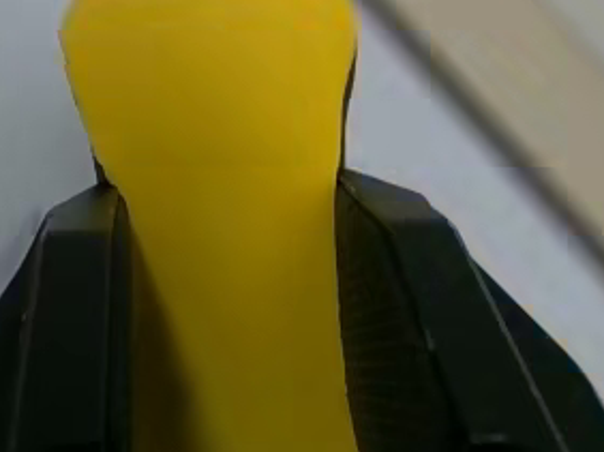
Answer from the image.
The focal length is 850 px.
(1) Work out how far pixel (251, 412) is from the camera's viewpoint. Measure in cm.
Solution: As far as I can tell, pixel (251, 412) is 9.6cm from the camera.
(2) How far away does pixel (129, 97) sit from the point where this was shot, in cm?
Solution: The distance from the camera to pixel (129, 97) is 9.8cm.
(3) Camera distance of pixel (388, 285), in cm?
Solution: Pixel (388, 285) has a depth from the camera of 7.8cm.
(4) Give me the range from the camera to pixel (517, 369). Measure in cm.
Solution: Pixel (517, 369) lies at roughly 7.0cm from the camera.
